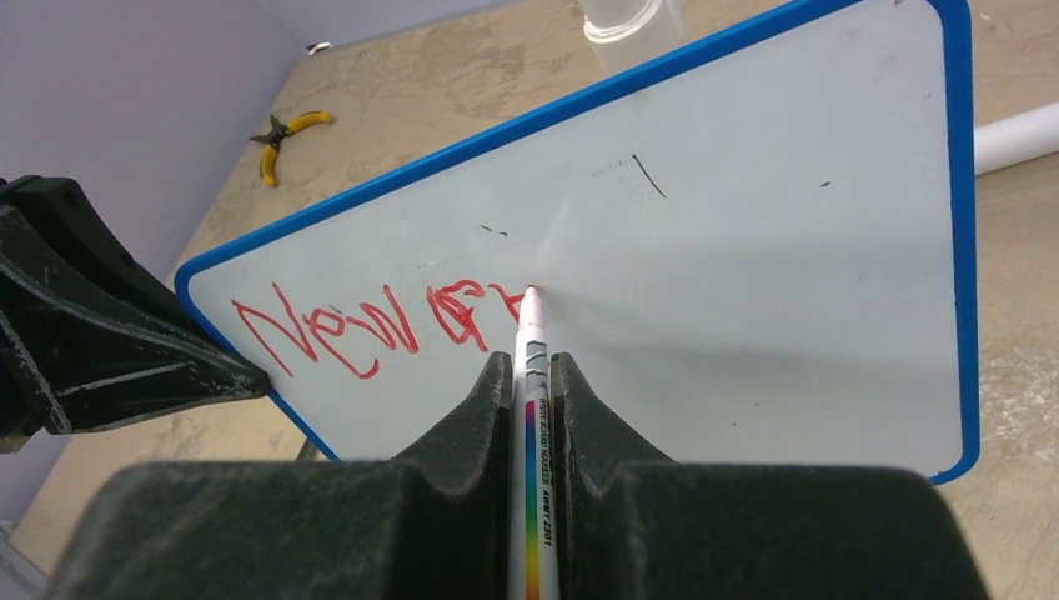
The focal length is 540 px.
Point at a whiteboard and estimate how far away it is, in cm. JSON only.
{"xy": [726, 203], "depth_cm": 17.5}
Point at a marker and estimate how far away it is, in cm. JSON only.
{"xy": [535, 561], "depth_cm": 9.4}
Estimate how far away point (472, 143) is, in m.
0.177
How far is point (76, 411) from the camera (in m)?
0.236
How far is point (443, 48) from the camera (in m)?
0.635
